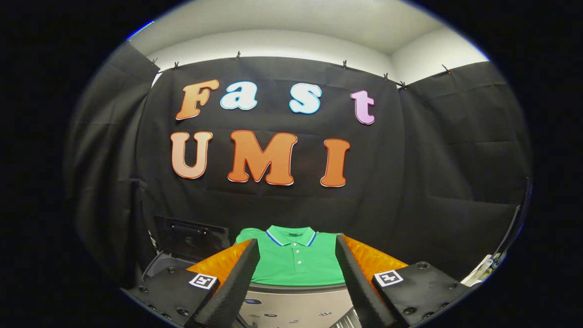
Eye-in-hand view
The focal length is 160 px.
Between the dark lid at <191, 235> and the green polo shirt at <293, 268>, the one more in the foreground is the green polo shirt.
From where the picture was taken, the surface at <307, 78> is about 101.1 cm away.
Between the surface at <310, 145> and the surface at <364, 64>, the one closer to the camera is the surface at <310, 145>.
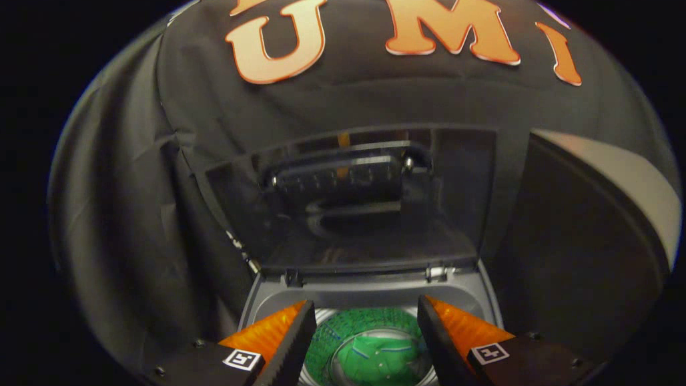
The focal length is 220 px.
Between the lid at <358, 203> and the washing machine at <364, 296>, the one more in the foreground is the lid.
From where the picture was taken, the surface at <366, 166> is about 21.5 cm away.
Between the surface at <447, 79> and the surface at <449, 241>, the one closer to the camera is the surface at <449, 241>.
